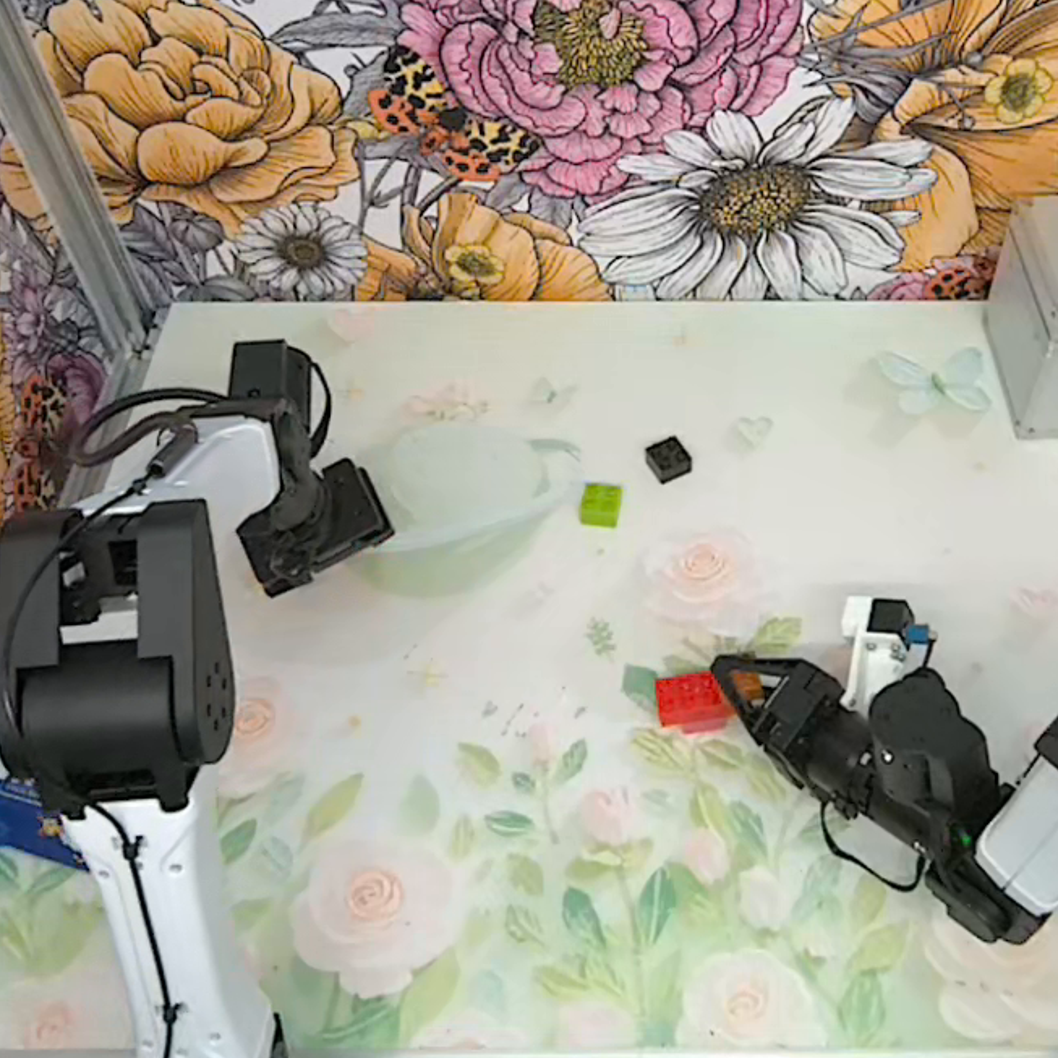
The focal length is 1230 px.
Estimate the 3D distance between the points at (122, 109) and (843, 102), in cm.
63.9
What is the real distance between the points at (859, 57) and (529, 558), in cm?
51.5
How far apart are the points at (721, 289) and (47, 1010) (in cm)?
84.0
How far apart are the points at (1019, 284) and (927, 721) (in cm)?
48.7
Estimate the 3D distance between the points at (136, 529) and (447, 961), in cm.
42.9
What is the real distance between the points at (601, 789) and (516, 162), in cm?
56.5
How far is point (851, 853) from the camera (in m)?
0.829
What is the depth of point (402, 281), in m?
1.252
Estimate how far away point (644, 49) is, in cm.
105.0
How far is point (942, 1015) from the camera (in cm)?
82.4
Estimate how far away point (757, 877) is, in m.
0.886
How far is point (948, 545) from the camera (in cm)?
106.7
